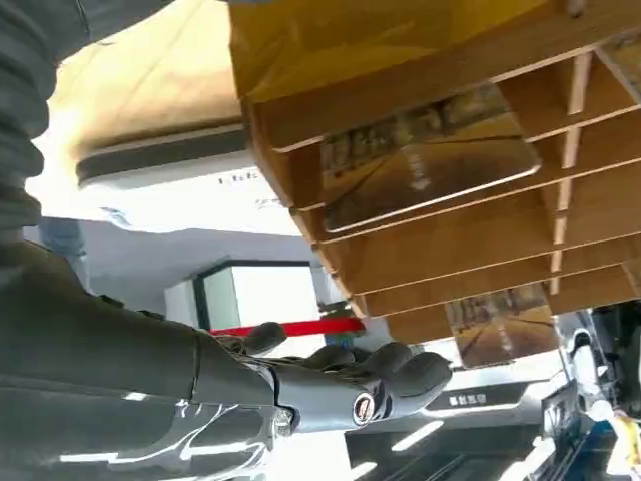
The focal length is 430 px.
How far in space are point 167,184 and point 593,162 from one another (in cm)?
20.5

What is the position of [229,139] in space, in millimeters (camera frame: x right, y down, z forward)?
(-50, -56, 243)

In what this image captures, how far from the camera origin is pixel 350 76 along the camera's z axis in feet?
0.464

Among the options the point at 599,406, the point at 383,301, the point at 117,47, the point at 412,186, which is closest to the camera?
the point at 412,186

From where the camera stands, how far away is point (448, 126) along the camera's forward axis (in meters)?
0.122

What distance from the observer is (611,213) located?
19.3 cm

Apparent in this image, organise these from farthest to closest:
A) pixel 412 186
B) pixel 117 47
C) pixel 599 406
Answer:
pixel 599 406
pixel 117 47
pixel 412 186

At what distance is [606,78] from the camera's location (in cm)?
13.6

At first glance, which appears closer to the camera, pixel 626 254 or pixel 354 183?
pixel 354 183

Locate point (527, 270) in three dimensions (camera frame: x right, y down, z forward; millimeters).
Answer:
(107, 15, 220)

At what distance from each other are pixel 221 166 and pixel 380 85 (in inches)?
5.04

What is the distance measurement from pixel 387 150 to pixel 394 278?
102mm

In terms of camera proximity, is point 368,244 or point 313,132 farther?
point 368,244

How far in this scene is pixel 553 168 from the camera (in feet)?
0.523

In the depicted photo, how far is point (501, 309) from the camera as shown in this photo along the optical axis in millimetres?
245

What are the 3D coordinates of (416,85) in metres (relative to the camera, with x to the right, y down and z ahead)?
(0.030, -0.048, 0.133)

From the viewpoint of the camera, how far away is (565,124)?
0.138 m

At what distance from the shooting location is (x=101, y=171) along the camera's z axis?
0.236 meters

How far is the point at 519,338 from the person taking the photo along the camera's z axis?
0.784 ft

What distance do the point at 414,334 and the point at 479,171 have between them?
0.575 ft

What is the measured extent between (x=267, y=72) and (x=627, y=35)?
0.344 feet

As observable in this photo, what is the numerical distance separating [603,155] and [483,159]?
0.080m

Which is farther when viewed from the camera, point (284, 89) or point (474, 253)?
point (474, 253)
